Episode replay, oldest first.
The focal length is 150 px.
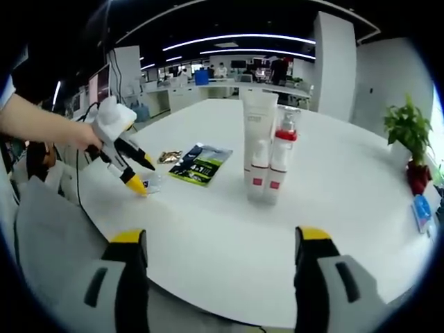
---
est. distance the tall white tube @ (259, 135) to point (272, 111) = 47 mm
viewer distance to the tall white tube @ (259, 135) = 239 mm
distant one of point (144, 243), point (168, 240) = point (168, 240)
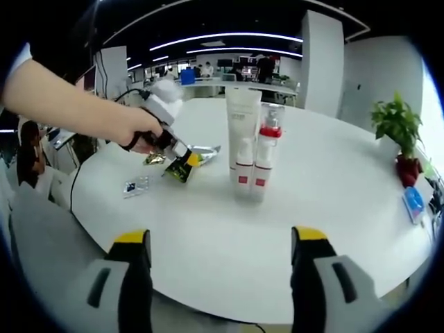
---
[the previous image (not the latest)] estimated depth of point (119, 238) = 77 mm
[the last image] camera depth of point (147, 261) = 71 mm
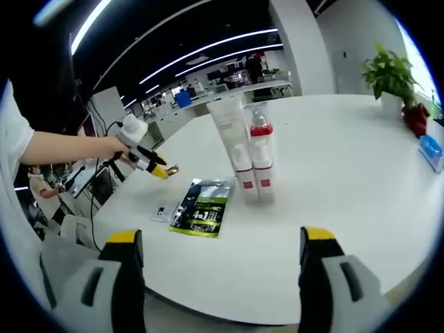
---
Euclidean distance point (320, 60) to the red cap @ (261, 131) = 2768 mm
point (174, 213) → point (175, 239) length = 75 mm
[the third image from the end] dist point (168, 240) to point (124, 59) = 4935 mm
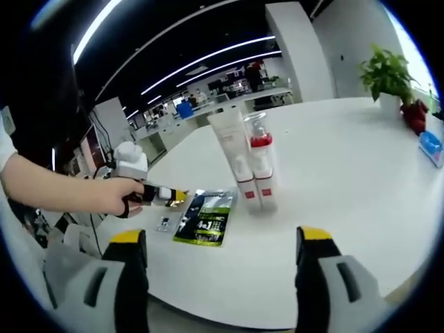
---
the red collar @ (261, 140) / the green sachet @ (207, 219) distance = 189 mm
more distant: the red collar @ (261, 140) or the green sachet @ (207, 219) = the green sachet
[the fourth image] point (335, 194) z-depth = 212 mm
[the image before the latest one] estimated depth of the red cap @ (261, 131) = 219 mm
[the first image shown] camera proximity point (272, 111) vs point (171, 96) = point (272, 111)
